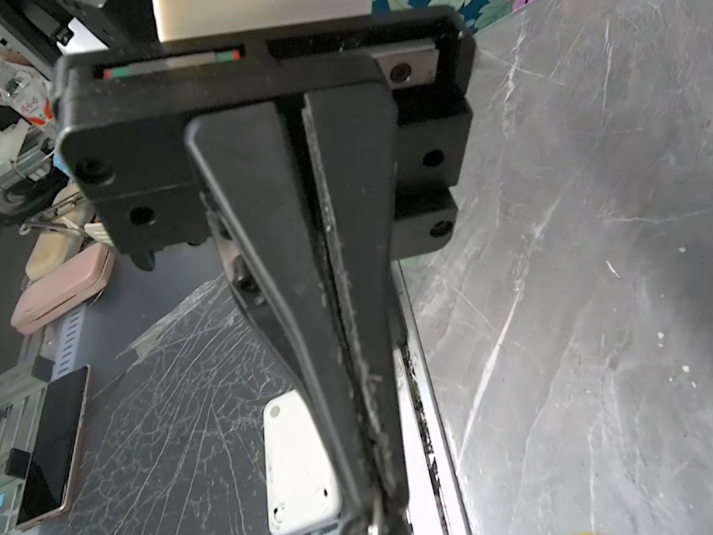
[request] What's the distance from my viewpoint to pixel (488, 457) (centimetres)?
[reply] Roughly 39.8 centimeters from the viewpoint.
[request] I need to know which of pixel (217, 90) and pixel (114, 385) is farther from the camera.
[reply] Pixel (114, 385) is deeper.
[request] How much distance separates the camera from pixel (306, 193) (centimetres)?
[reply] Its depth is about 11.4 centimeters.
